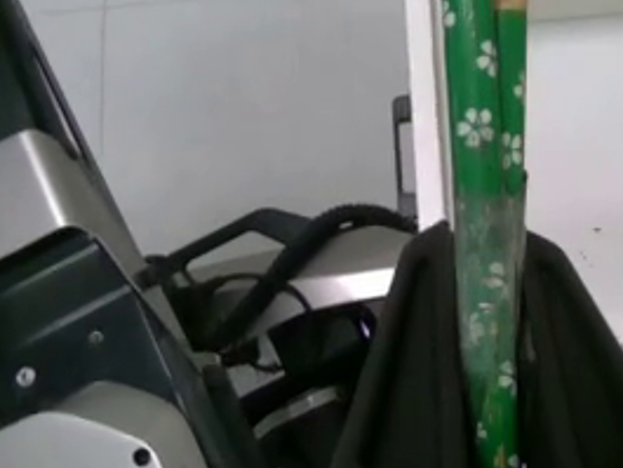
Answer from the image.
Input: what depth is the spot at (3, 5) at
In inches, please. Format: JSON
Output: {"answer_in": 14.4}
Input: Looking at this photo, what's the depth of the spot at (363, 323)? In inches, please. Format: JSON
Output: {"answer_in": 33.4}
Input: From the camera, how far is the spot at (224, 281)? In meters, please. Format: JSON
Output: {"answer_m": 0.877}
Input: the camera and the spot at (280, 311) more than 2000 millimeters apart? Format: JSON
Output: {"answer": false}
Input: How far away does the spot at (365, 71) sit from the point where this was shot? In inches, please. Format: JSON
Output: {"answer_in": 44.7}
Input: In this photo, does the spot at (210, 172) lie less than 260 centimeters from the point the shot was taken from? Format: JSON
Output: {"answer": true}
